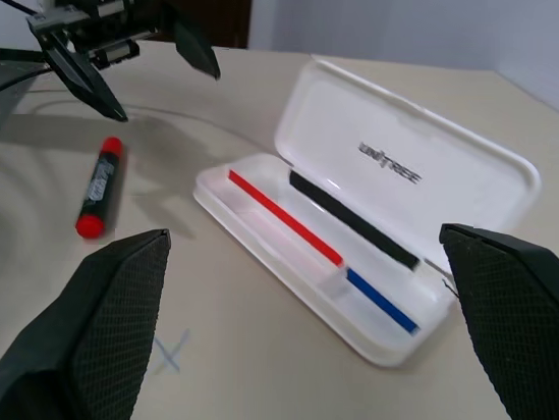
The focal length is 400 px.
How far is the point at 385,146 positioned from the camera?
0.891 feet

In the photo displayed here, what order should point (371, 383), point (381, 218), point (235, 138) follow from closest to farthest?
point (371, 383) → point (381, 218) → point (235, 138)

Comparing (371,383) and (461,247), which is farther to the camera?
(371,383)

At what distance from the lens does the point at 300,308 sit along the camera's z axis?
24.9cm

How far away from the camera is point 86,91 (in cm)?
23.7

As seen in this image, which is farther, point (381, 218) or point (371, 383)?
point (381, 218)

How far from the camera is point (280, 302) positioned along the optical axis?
249 mm

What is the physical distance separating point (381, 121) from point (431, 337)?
0.14 m

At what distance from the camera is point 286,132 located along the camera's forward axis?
32.9 cm

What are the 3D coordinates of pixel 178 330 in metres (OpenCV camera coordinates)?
(-0.056, 0.067, 0.220)

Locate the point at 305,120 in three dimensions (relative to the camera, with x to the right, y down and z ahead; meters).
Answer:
(0.021, -0.069, 0.314)

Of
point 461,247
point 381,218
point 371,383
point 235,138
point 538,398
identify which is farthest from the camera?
point 235,138

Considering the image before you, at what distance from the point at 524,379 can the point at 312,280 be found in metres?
0.19

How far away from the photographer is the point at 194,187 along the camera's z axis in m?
0.34

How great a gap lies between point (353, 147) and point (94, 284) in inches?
9.60

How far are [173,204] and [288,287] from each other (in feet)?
0.38

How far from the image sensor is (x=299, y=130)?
0.32 metres

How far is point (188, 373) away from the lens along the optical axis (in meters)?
0.20

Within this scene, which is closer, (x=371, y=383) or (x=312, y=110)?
(x=371, y=383)

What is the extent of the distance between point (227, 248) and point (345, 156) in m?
0.11

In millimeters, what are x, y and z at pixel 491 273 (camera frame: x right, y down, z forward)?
(43, 13, 81)

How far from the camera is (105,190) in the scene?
0.29 metres

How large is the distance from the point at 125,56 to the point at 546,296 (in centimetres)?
30.7
